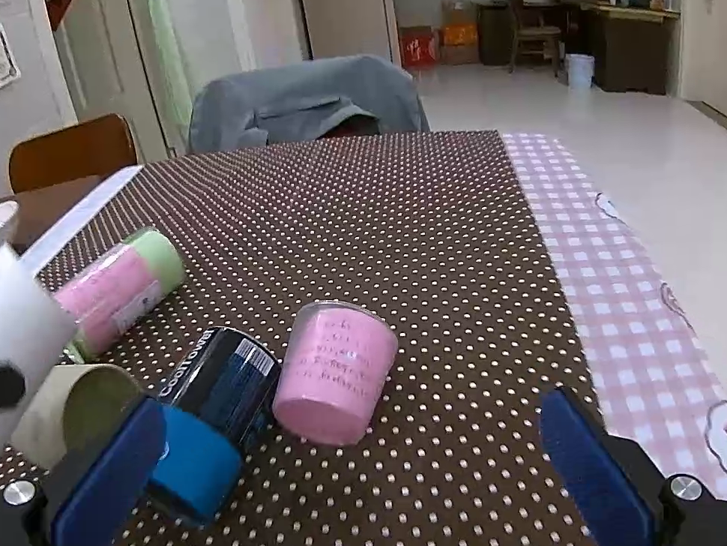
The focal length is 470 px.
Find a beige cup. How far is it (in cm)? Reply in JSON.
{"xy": [81, 415], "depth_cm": 23.3}
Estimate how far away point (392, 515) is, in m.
0.222
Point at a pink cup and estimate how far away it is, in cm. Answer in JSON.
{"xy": [336, 374], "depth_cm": 24.4}
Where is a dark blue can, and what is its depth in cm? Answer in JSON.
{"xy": [208, 415], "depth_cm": 22.6}
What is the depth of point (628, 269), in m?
0.354
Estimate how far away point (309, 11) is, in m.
3.306
